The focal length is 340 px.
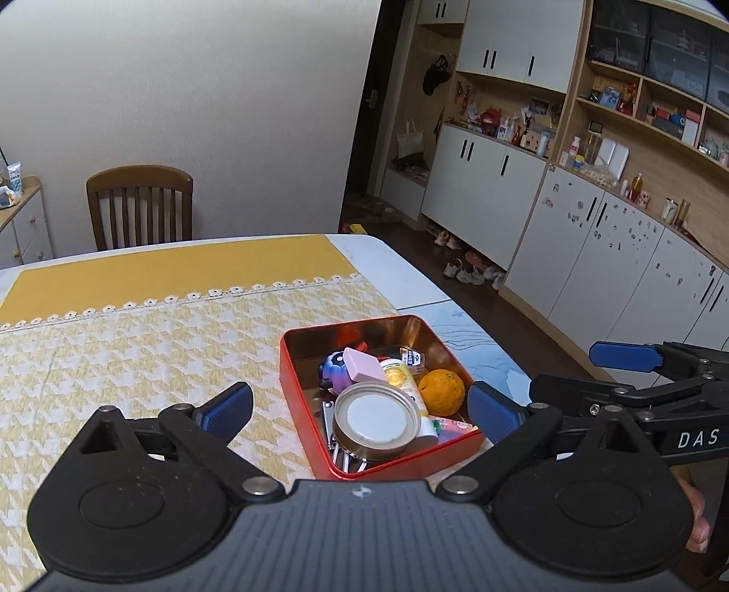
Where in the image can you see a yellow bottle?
(400, 377)

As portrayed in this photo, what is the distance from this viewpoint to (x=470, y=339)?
1.716ft

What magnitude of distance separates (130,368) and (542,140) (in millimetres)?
2307

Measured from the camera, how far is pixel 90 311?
39.4 cm

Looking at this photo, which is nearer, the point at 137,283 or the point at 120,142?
the point at 137,283

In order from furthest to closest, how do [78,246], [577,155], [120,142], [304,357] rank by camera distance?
[577,155] > [78,246] > [120,142] > [304,357]

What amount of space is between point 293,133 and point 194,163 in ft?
1.316

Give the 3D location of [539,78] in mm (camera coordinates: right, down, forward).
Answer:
(1106, -1398, 1554)

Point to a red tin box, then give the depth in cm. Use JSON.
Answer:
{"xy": [286, 378], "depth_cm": 33.8}

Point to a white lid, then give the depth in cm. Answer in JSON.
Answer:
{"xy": [376, 416], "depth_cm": 28.5}

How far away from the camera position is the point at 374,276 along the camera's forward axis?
2.044 feet

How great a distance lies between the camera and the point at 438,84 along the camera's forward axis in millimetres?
2611

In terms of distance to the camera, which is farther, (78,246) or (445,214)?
(445,214)

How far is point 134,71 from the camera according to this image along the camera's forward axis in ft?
2.452

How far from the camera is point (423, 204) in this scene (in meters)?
2.739

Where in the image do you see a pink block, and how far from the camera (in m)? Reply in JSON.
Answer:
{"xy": [362, 364], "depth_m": 0.342}

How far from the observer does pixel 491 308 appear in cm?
207.3

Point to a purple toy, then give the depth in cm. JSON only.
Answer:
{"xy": [332, 370], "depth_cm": 34.7}

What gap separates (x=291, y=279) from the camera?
1.835 feet

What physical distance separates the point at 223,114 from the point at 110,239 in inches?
24.88

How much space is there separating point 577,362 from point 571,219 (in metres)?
0.845

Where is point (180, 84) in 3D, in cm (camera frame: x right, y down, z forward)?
(-62.0, -75.2, 87.0)
